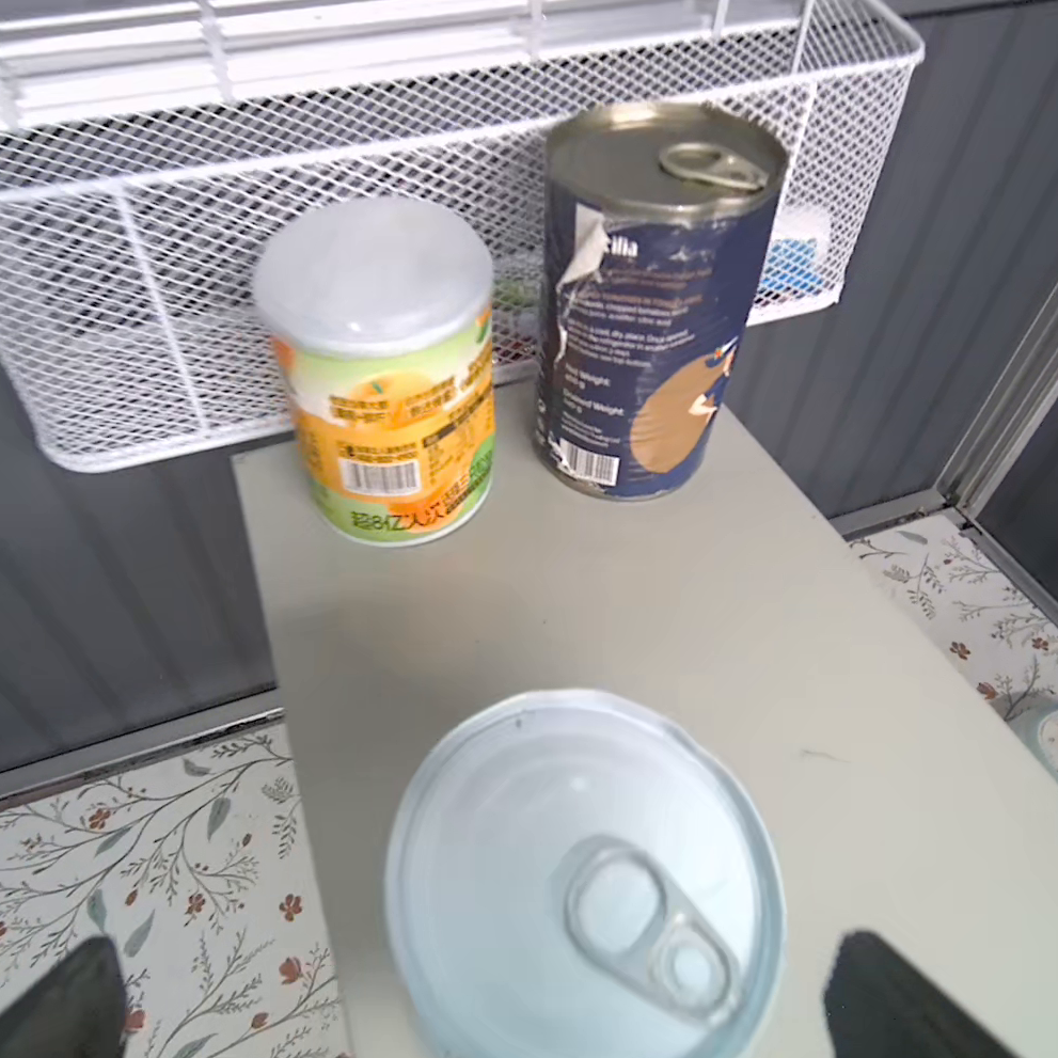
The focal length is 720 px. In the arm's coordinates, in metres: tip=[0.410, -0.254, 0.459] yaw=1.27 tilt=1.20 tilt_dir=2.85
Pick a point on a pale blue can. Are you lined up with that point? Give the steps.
Pale blue can: at (584, 913)
Where the gripper would land, going straight down: (475, 1042)
Offset right in the image ≈ 0.021 m
Offset up in the image ≈ 0.020 m
Image right, in the arm's axes = (cos(yaw), sin(yaw)) = (cos(1.27), sin(1.27)) = (0.296, 0.955)
Image up, in the arm's axes = (-sin(yaw), cos(yaw)) = (-0.955, 0.296)
Move = offset right × image right + offset up × image up = 0.021 × (0.296, 0.955) + 0.020 × (-0.955, 0.296) = (-0.013, 0.026) m
Goal = tip + move = (0.410, -0.254) + (-0.013, 0.026) = (0.397, -0.228) m
Length of the move = √((-0.013)² + 0.026²) = 0.029 m
Lined up (within 0.02 m)? 0.029 ≥ 0.02, so no
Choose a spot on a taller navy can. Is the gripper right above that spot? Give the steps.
Taller navy can: at (653, 299)
Where the gripper would land, going straight down: (475, 1042)
Offset right in the image ≈ 0.057 m
Offset up in the image ≈ 0.179 m
Image right, in the arm's axes = (cos(yaw), sin(yaw)) = (cos(1.27), sin(1.27)) = (0.296, 0.955)
Image up, in the arm's axes = (-sin(yaw), cos(yaw)) = (-0.955, 0.296)
Move = offset right × image right + offset up × image up = 0.057 × (0.296, 0.955) + 0.179 × (-0.955, 0.296) = (-0.154, 0.107) m
Goal = tip + move = (0.410, -0.254) + (-0.154, 0.107) = (0.256, -0.147) m
Length of the move = √((-0.154)² + 0.107²) = 0.188 m
Lined up (within 0.02 m)? 0.188 ≥ 0.02, so no
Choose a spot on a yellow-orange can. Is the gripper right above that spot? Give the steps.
Yellow-orange can: at (381, 368)
Where the gripper would land, going straight down: (475, 1042)
Offset right in the image ≈ -0.026 m
Offset up in the image ≈ 0.159 m
Image right, in the arm's axes = (cos(yaw), sin(yaw)) = (cos(1.27), sin(1.27)) = (0.296, 0.955)
Image up, in the arm's axes = (-sin(yaw), cos(yaw)) = (-0.955, 0.296)
Move = offset right × image right + offset up × image up = -0.026 × (0.296, 0.955) + 0.159 × (-0.955, 0.296) = (-0.160, 0.022) m
Goal = tip + move = (0.410, -0.254) + (-0.160, 0.022) = (0.250, -0.232) m
Length of the move = √((-0.160)² + 0.022²) = 0.162 m
Lined up (within 0.02 m)? 0.162 ≥ 0.02, so no
